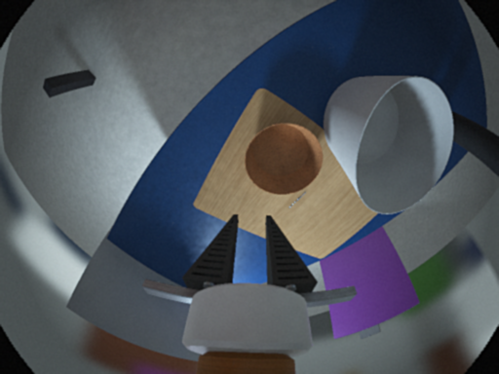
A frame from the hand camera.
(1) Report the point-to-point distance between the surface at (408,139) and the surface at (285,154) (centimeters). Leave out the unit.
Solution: 25.7
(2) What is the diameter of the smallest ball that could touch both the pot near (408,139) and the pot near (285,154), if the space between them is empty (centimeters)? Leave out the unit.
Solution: 1.9
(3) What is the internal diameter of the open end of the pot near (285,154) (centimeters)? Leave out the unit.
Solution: 12.4
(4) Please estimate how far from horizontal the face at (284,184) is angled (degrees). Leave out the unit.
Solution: 75
